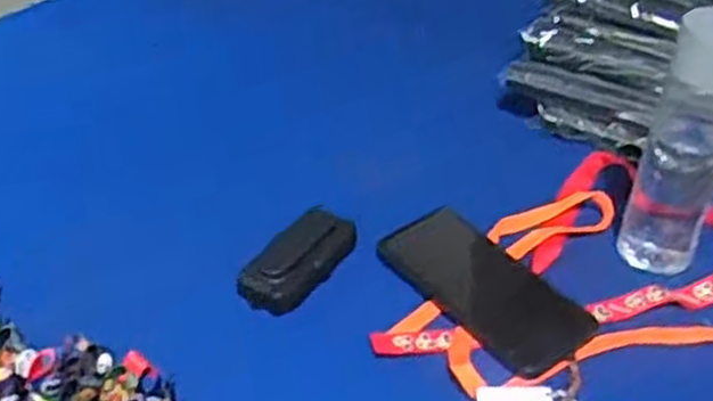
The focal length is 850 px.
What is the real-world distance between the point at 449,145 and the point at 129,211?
0.334 m

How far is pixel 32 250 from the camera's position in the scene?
2.667 ft

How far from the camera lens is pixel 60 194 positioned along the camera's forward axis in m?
0.847

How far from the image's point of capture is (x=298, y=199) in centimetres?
86.3

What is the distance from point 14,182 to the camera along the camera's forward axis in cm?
84.6

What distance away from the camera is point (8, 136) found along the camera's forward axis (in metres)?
0.885

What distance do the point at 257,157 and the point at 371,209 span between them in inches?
5.15

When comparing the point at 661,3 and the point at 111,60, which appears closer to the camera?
the point at 661,3

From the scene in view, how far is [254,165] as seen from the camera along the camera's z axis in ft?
2.876

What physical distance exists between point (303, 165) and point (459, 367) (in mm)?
359

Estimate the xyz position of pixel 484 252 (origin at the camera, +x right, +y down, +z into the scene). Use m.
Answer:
(0.099, 0.040, 0.662)

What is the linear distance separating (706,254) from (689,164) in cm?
11.1

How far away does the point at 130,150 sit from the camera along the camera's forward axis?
0.886 m

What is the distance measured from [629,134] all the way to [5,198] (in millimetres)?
600

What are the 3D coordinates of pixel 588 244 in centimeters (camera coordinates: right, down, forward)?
(19.5, 3.7, 72.6)

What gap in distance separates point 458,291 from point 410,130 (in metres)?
0.282

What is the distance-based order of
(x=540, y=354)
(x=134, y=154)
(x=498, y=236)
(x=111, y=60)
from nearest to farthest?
(x=540, y=354)
(x=498, y=236)
(x=134, y=154)
(x=111, y=60)

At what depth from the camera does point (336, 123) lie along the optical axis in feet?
2.923

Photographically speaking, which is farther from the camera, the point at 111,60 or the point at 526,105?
the point at 111,60

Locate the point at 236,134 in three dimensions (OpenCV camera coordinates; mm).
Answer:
(-127, -69, 896)

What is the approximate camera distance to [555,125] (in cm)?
83.0

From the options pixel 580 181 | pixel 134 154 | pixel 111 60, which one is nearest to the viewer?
pixel 580 181

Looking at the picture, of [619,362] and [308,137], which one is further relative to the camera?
[308,137]
